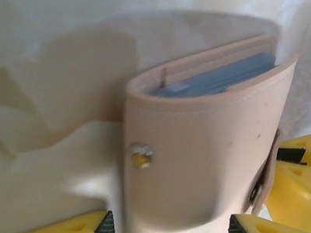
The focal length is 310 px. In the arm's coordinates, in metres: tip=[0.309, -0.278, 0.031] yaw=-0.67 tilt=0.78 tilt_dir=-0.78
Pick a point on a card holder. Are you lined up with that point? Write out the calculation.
Card holder: pixel (197, 145)
Spot straight below the gripper: (172, 227)
Offset right in the picture ≈ 0.006 m
Offset up in the picture ≈ 0.030 m
Picture right, in the arm's axes = (cos(yaw), sin(yaw)) = (cos(-0.67), sin(-0.67)) = (0.784, -0.621)
Picture up, in the arm's axes = (-sin(yaw), cos(yaw)) = (0.621, 0.784)
Move = offset right × picture right + offset up × picture up = 0.006 × (0.784, -0.621) + 0.030 × (0.621, 0.784) = (0.023, 0.020) m
Target = tip + move = (0.309, -0.278) + (0.023, 0.020) = (0.332, -0.258) m
Length of the move = √(0.023² + 0.020²) = 0.030 m
Lined up (within 0.02 m)? 0.030 ≥ 0.02, so no
